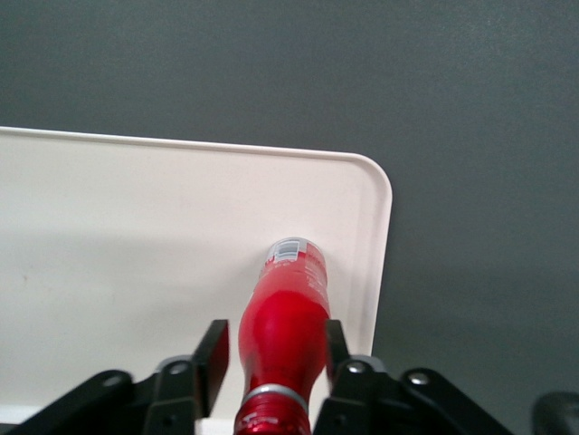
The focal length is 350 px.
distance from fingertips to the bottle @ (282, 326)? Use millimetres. 10
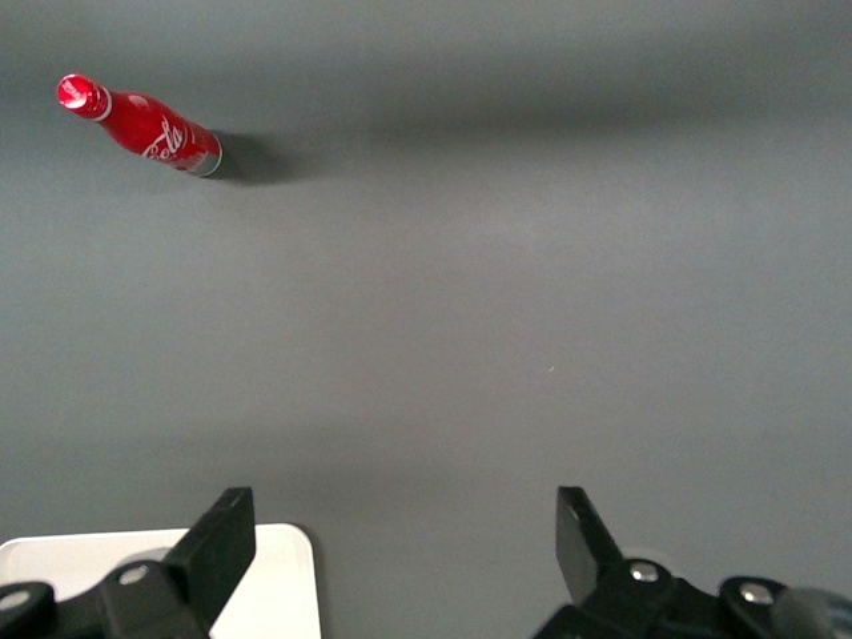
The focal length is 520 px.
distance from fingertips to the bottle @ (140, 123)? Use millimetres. 431
